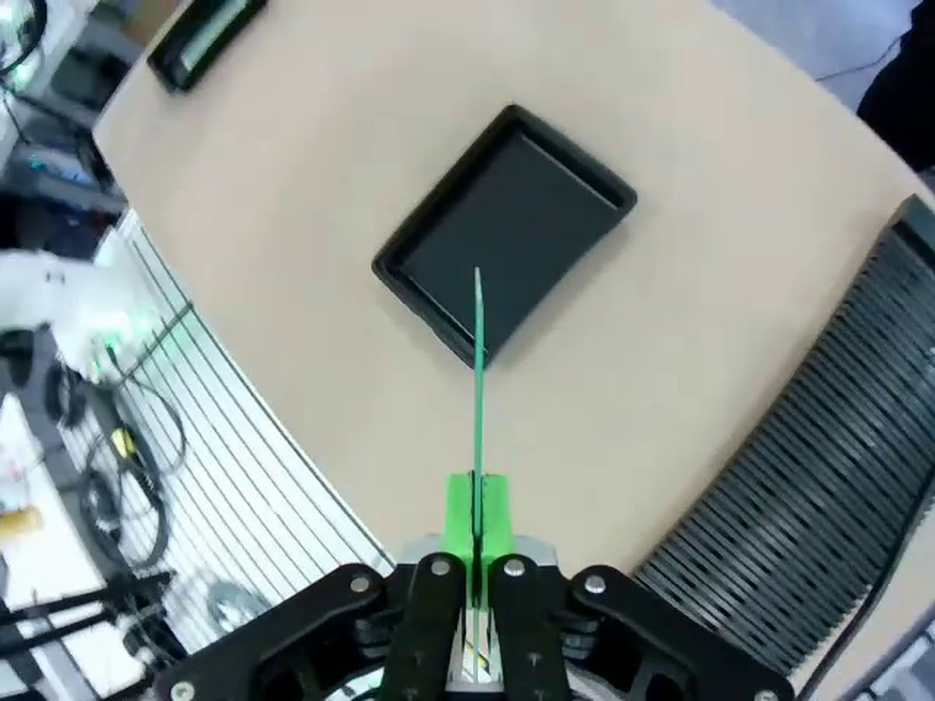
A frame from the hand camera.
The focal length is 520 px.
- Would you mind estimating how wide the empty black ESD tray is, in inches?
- 5.1 inches or so.
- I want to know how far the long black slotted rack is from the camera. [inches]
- Close to 13.6 inches.
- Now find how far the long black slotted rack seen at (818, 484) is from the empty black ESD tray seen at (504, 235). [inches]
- About 13.3 inches, straight-line.
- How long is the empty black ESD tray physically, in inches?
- It's 7.5 inches long.
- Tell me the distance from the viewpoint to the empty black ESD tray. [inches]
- 17.3 inches or so.
